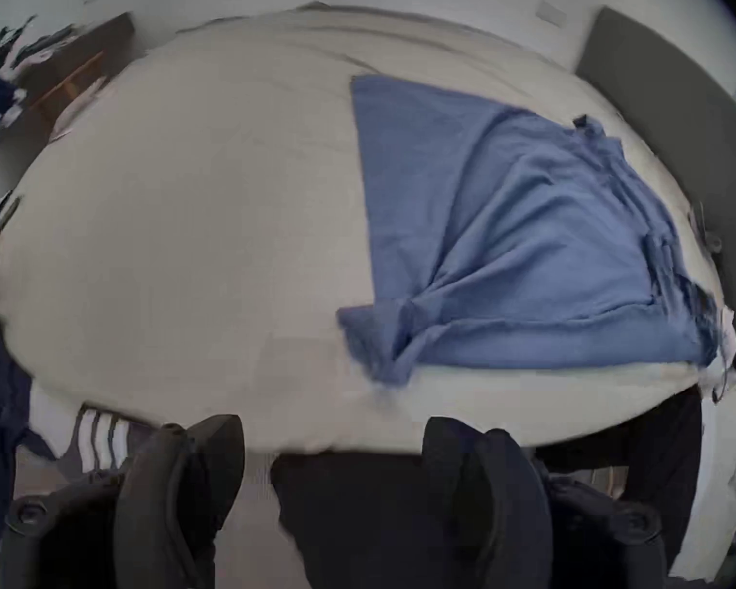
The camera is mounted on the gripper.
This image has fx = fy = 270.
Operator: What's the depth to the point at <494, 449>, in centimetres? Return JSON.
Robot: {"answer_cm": 7.5}
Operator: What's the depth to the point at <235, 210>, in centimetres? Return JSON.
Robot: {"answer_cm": 23.2}
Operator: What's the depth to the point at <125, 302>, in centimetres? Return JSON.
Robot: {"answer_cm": 18.2}
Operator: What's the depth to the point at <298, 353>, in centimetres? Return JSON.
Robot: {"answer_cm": 19.0}
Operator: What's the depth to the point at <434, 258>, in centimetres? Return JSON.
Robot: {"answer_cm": 23.1}
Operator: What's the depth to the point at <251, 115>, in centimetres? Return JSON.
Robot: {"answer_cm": 29.8}
